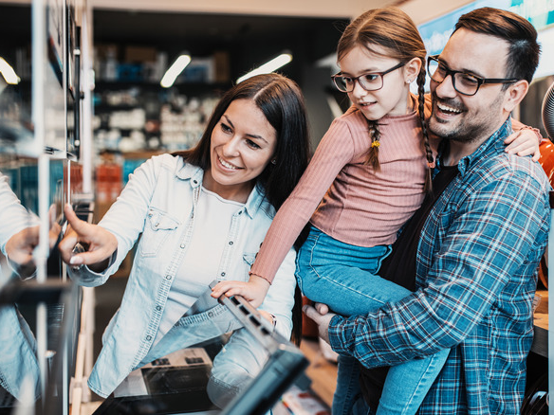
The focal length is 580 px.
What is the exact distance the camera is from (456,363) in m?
1.44

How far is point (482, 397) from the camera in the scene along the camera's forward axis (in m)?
1.38

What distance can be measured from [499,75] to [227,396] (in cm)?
101

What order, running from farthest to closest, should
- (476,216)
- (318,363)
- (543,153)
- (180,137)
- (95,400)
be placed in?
(180,137) → (318,363) → (543,153) → (95,400) → (476,216)

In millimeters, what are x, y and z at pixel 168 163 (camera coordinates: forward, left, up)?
(1675, 312, 127)

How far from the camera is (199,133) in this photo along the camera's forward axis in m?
7.85

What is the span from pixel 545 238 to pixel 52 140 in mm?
1134

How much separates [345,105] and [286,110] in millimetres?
3752

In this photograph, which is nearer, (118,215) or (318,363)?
(118,215)

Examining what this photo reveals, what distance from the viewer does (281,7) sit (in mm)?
5971

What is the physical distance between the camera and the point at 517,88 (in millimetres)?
1465

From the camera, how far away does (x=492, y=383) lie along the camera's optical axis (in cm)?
141

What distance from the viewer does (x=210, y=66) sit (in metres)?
8.08

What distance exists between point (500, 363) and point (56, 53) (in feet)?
4.11

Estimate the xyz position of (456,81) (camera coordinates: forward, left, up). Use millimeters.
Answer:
(1448, -456, 321)

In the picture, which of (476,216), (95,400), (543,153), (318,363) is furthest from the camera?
(318,363)

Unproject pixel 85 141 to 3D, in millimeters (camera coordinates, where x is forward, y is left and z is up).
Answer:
(3402, 1111, 384)

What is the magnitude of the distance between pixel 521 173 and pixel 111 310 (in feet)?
5.46

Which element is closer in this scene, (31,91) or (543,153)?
(31,91)

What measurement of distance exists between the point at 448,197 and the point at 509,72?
1.14 ft

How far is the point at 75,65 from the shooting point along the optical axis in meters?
2.08

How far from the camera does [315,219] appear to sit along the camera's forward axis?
1734mm

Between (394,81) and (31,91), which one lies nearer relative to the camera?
(31,91)
